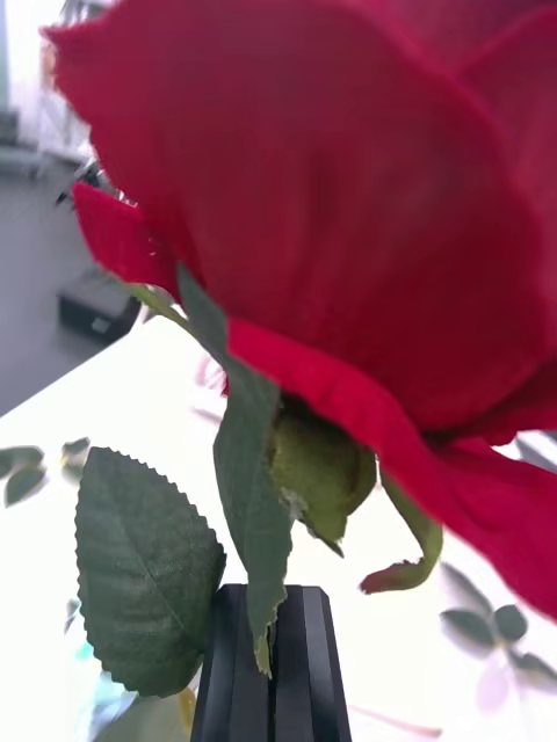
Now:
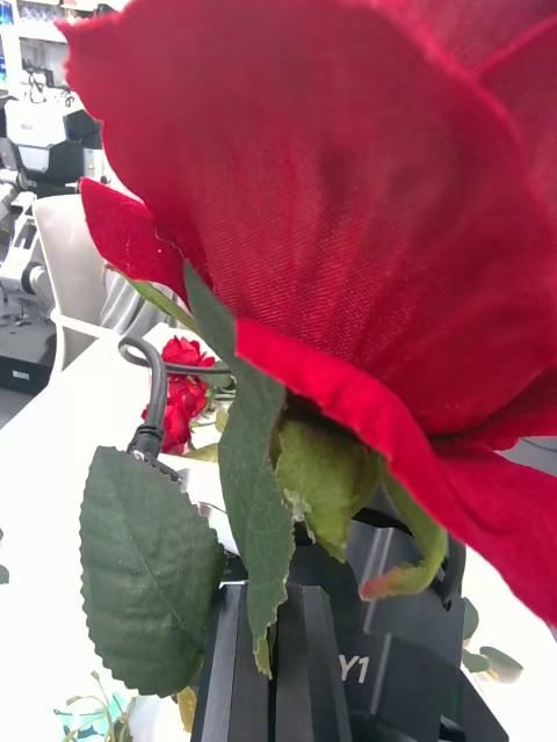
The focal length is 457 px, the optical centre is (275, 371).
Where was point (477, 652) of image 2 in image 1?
[522, 656]
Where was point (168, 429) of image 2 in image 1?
hidden
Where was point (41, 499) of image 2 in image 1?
[124, 421]
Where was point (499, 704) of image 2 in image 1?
[538, 710]
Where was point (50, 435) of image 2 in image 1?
[137, 370]
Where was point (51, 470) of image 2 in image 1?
[135, 399]
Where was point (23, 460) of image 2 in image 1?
[112, 386]
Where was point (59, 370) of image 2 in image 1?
[141, 324]
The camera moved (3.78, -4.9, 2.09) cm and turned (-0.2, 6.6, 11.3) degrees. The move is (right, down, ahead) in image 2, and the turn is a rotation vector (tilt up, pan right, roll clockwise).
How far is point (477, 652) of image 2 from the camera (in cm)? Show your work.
Match in image 1: (522, 656)
Lens distortion: small
Corrected for the turn = (522, 656) rotated by (0.2, -6.6, -11.3) degrees = (504, 592)
Shift in y = 592 − 652 = -60 px
Pixels from centre = 592 − 371 = 221 px
Depth = (focal length × move down − pixels from centre × move ahead) / shift = (457 × (-4.9) − 221 × 2.09) / (-60) = (-2239.3 − 461.89) / (-60) = -2701.19 / (-60) = 45.0 cm
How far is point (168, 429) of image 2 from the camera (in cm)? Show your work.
Match in image 1: hidden, so can't triangulate
Estimated depth ≈ 62.6 cm
